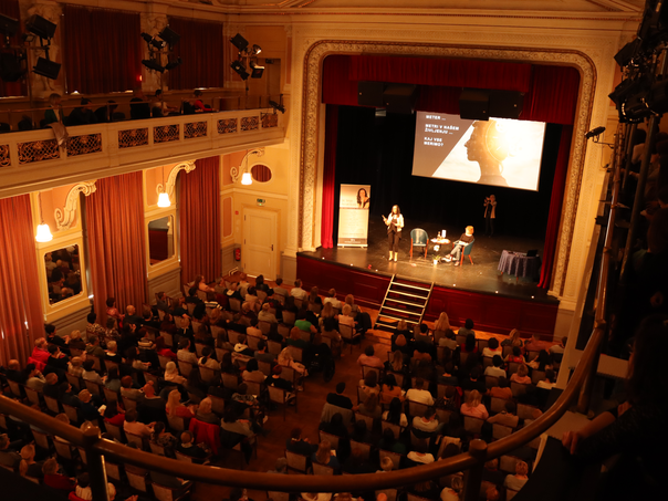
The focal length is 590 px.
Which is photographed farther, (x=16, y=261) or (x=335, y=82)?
(x=335, y=82)

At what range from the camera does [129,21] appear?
1188 cm

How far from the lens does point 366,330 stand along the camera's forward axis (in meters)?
12.6

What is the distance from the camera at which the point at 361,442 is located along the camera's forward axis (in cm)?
724

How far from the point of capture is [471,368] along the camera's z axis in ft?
32.2

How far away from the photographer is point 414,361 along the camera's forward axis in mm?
9822

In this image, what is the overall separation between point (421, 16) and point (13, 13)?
7936 millimetres

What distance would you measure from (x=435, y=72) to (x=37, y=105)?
8019 mm

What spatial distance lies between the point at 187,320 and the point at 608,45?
31.8 feet

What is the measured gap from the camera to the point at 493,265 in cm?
1506

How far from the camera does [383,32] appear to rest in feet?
43.4

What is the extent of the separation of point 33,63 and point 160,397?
6284 millimetres

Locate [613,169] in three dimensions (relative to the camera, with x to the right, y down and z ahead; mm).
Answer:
(3778, -1093, 8041)

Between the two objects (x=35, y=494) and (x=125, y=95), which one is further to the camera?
(x=125, y=95)

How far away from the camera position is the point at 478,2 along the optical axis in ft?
40.1

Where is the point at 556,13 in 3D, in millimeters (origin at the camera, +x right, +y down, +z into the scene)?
(4403, -4679, 11720)

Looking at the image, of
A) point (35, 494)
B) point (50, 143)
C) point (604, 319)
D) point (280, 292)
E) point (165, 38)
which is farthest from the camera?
point (280, 292)

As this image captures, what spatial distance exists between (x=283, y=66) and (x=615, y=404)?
1294cm

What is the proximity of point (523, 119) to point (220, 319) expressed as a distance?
303 inches

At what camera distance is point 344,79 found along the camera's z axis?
14087 millimetres

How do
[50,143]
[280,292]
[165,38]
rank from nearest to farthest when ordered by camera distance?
[50,143], [165,38], [280,292]

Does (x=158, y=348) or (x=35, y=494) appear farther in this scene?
(x=158, y=348)

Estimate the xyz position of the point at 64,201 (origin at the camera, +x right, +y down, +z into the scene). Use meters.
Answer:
(-5.24, -0.95, 11.31)
